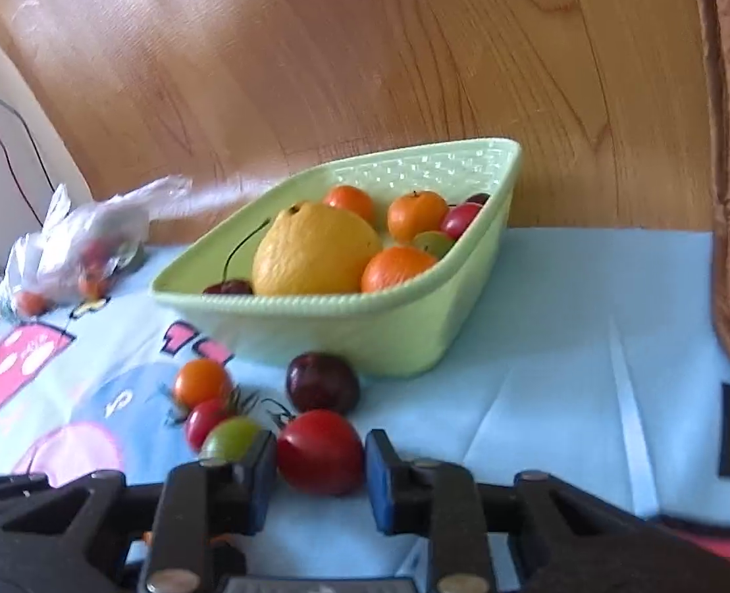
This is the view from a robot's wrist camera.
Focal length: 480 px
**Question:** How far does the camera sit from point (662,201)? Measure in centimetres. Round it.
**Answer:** approximately 24 centimeters

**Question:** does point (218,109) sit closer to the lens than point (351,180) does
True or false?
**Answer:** false

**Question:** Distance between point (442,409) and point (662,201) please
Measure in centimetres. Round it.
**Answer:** approximately 18 centimeters

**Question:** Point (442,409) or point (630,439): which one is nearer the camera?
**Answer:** point (630,439)

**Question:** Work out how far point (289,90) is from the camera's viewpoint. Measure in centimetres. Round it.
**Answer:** approximately 34 centimeters

